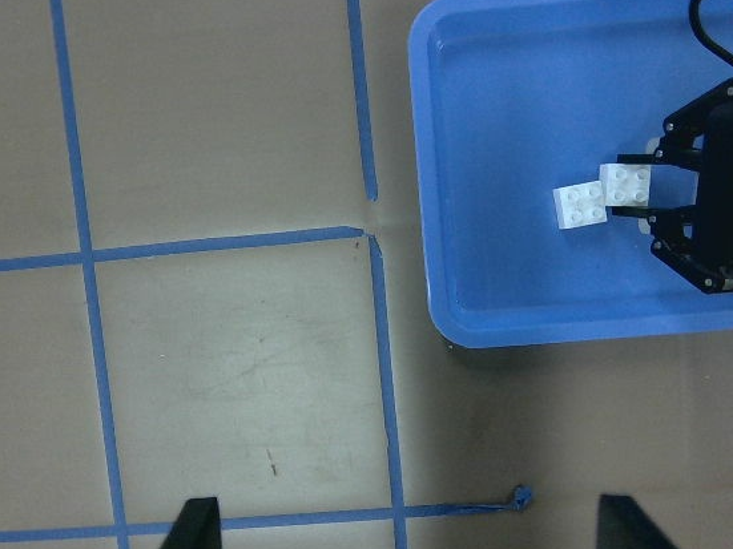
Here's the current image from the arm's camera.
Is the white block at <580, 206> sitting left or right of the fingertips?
Right.
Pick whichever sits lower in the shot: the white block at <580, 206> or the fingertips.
The fingertips.
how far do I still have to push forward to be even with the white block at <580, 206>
32.3 centimetres.
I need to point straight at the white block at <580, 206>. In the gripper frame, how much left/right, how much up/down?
15.0 centimetres right, then 7.9 centimetres up.
